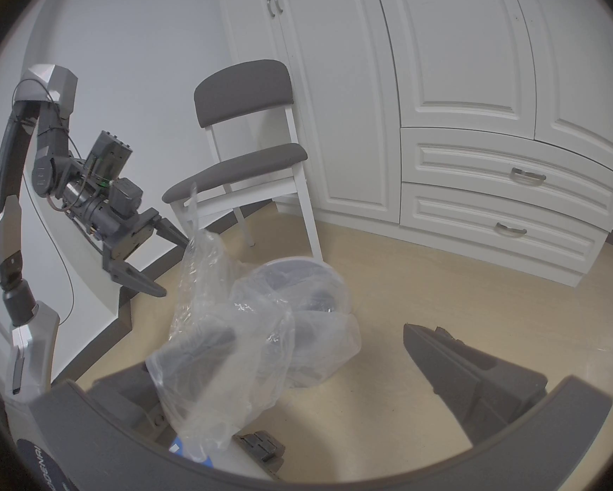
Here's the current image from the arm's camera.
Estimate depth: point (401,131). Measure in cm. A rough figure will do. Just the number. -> 46
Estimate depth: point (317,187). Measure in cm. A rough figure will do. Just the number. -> 85
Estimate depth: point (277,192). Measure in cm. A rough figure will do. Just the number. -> 42
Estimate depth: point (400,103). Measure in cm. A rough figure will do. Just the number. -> 41
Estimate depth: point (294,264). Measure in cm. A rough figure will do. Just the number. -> 40
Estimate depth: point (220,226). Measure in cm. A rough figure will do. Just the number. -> 117
